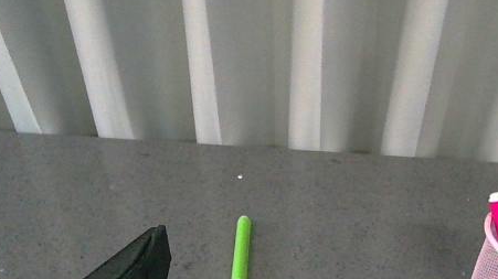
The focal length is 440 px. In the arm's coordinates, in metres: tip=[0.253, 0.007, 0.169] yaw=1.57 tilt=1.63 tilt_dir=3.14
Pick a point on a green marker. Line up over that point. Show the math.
Green marker: at (239, 278)
Spot straight below the gripper: below the image
Error right in the image: about -0.063 m
Error up in the image: about 0.256 m
Image right, in the arm's axes = (cos(yaw), sin(yaw)) = (cos(1.57), sin(1.57)) = (0.001, 1.000)
Image up, in the arm's axes = (-sin(yaw), cos(yaw)) = (-1.000, 0.001)
Move = error right * image right + error up * image up = -0.063 * (0.001, 1.000) + 0.256 * (-1.000, 0.001) = (-0.256, -0.063) m
Goal = tip + move = (0.253, 0.007) + (-0.256, -0.063) = (-0.003, -0.056) m
Distance to move = sqrt((-0.256)^2 + (-0.063)^2) = 0.264 m
Lined up to begin with (within 0.02 m)? 0.264 >= 0.02, so no
